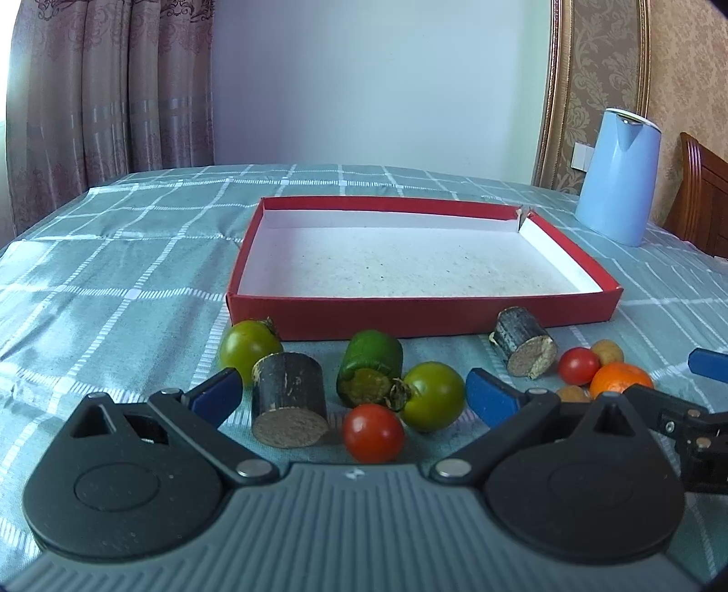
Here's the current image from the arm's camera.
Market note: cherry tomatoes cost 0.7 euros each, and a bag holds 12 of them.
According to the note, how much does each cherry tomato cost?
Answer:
Each cherry tomato costs 0.7 euros.
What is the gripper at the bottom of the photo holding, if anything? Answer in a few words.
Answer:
Nothing, its jaws are open.
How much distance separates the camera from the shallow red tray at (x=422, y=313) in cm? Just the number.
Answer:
20.3
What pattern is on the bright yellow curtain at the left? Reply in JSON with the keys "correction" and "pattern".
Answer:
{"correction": "The curtain is a dusky mauve or purple-grey, not bright yellow.", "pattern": "dark swirls near the top"}
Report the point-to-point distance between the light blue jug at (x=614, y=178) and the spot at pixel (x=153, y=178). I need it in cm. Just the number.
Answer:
84.7
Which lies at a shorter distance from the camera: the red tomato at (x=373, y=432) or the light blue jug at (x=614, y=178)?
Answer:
red tomato
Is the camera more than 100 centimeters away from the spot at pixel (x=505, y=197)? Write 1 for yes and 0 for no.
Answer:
0
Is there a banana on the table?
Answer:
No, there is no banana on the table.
